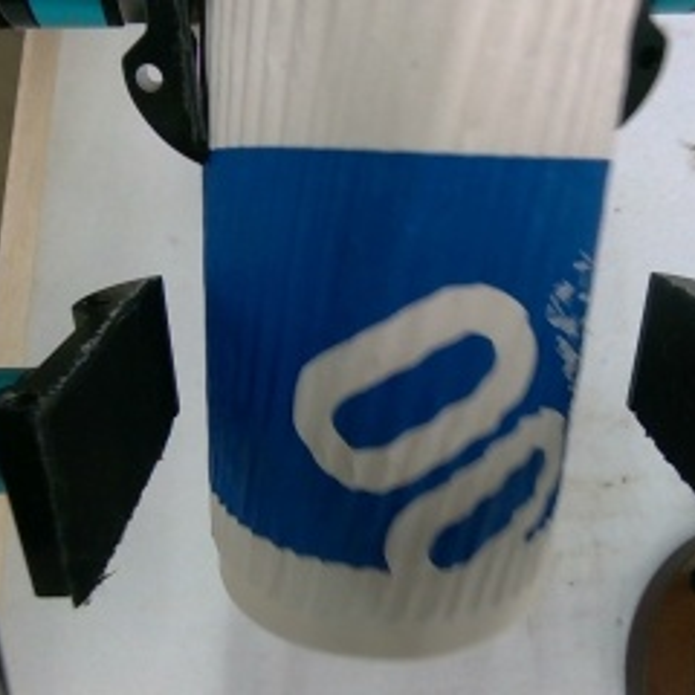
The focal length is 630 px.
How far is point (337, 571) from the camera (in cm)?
8.4
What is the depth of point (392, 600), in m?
0.084
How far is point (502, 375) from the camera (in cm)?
7.4
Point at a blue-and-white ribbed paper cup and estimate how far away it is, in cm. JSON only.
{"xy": [415, 117], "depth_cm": 6.2}
